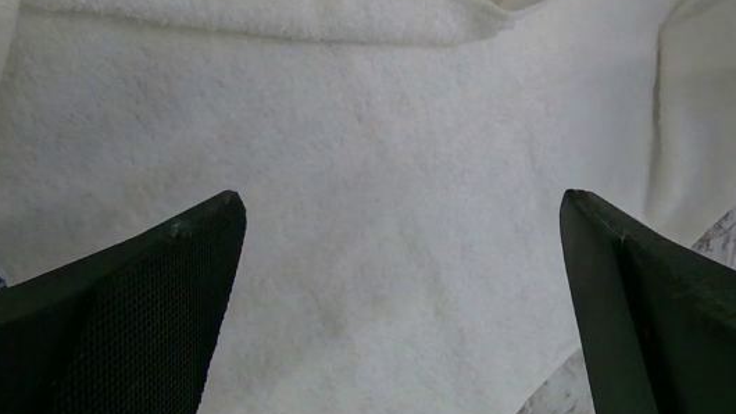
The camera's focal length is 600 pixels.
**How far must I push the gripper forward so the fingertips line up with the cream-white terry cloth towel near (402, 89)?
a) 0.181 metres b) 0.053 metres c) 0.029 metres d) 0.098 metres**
d

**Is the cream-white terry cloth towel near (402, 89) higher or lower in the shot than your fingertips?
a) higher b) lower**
a

